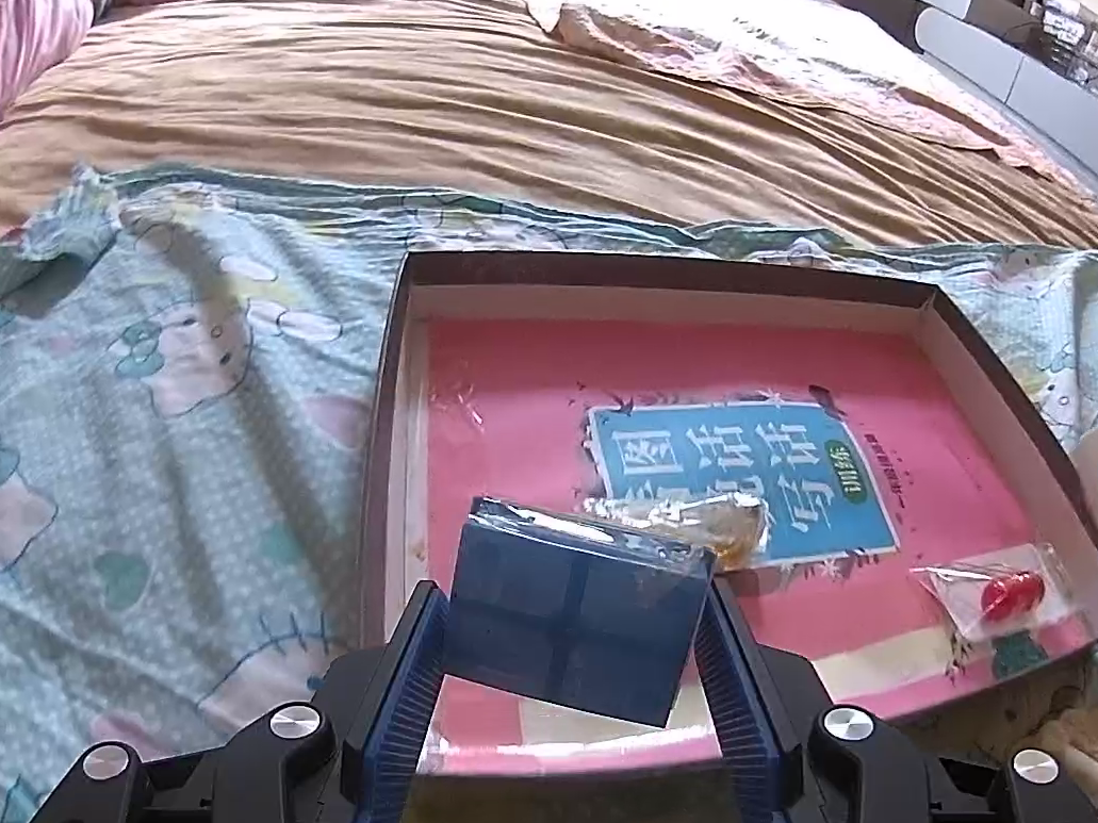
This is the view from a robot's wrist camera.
Of the blue box located at (566, 610) and the bed sheet located at (75, 514), the more distant from the viewpoint is the bed sheet.
The real width of the blue box located at (566, 610) is roughly 4 centimetres.
